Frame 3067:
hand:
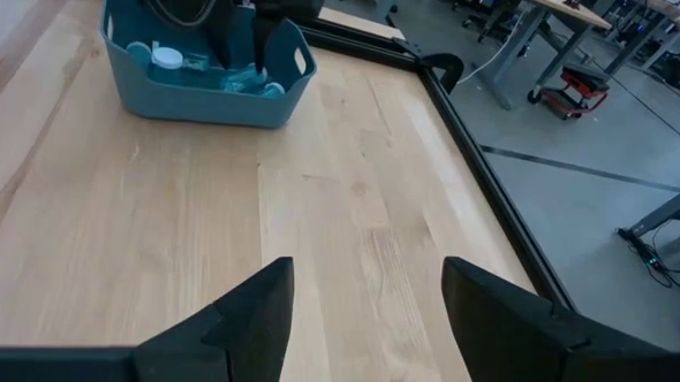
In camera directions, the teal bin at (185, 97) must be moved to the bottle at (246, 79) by 0.045 meters right, 0.043 meters up and 0.070 meters forward.
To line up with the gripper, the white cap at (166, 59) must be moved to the right in this image.
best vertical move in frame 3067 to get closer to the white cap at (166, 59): up
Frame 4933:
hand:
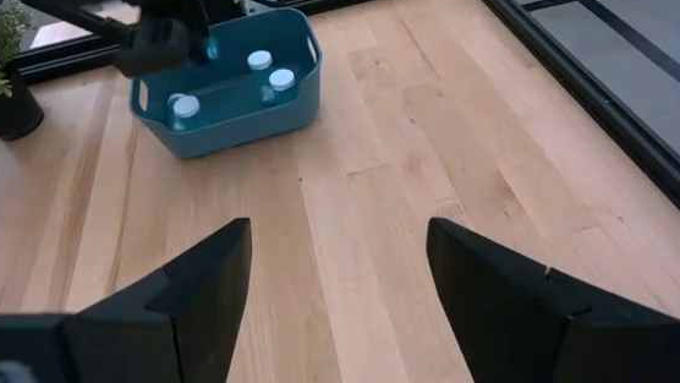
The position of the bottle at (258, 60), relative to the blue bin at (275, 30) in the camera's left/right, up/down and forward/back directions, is 0.016 meters left, 0.049 meters down and 0.043 meters back.
